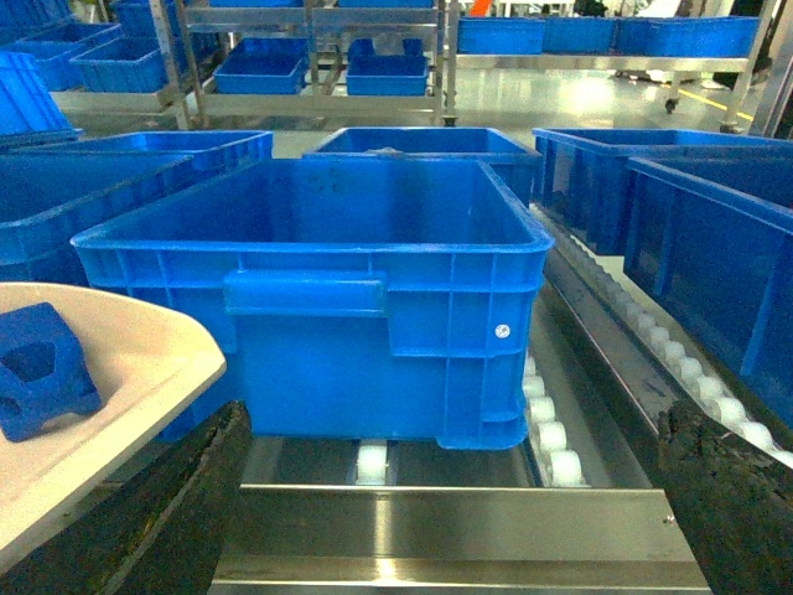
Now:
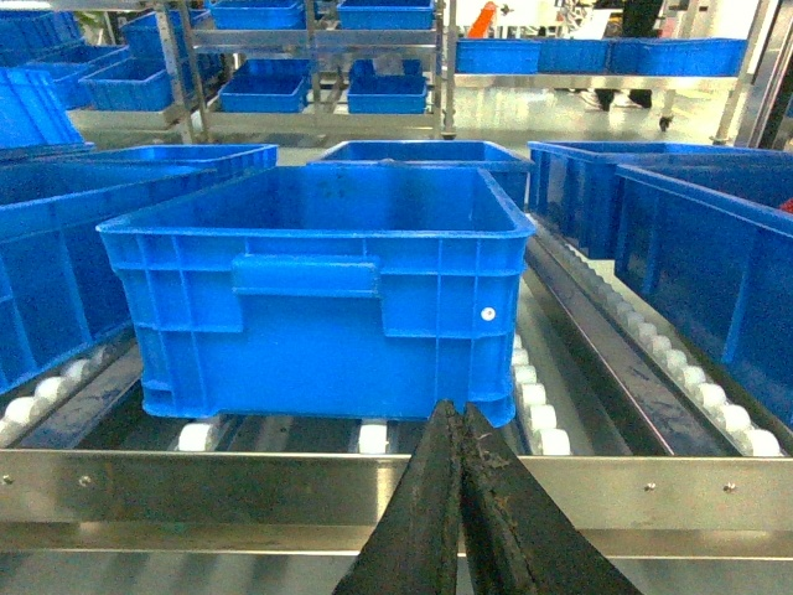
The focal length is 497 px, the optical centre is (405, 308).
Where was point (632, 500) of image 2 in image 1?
[649, 532]
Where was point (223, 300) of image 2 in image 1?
[214, 319]
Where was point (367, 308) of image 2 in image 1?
[372, 326]
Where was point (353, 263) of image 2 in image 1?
[358, 280]
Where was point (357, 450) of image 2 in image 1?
[355, 475]
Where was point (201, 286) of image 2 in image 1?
[189, 304]
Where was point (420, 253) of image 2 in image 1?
[425, 270]
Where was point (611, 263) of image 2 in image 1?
[620, 259]
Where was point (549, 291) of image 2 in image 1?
[557, 292]
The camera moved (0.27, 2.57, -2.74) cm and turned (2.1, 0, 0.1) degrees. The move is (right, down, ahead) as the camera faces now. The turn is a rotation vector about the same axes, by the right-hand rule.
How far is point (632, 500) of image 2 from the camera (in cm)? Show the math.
Same point in image 1: (649, 532)
Lens distortion: small
Without the rotation = (649, 532) rotated by (-2.1, 0, -0.1) degrees = (654, 554)
Parallax in y = 554 - 500 = 54 px
Pixels from centre = 554 - 308 = 246 px
Depth = (focal length · move down - pixels from centre · move ahead) / parallax = (497 · 2.57 - 246 · (-2.74)) / 54 = (1277.29 - (-674.04)) / 54 = 1951.33 / 54 = 36.1 cm
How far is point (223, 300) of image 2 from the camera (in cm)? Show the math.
Same point in image 1: (214, 319)
Lens distortion: small
Without the rotation = (214, 319) rotated by (-2.1, 0, -0.1) degrees = (214, 338)
Parallax in y = 338 - 300 = 38 px
Pixels from centre = 338 - 308 = 30 px
Depth = (focal length · move down - pixels from centre · move ahead) / parallax = (497 · 2.57 - 30 · (-2.74)) / 38 = (1277.29 - (-82.2)) / 38 = 1359.49 / 38 = 35.8 cm
